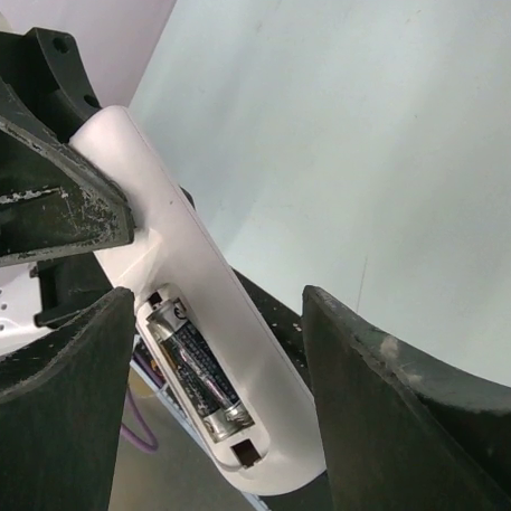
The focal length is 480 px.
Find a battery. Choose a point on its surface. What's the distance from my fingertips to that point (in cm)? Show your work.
Where the fingertips would meet: at (217, 300), depth ≈ 14.9 cm
Battery: at (174, 331), depth ≈ 15.8 cm
Forward = object depth - fingertip depth = 15.8 - 14.9 = 0.9 cm
Right of the fingertips ≈ -1.4 cm
Down from the fingertips ≈ 1.1 cm
Straight-line distance = √(forward² + right² + down²) = √(0.9² + (-1.4)² + 1.1²) = 2.0 cm
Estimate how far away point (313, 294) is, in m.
0.14
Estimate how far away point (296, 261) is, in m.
0.44
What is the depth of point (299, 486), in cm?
15.0
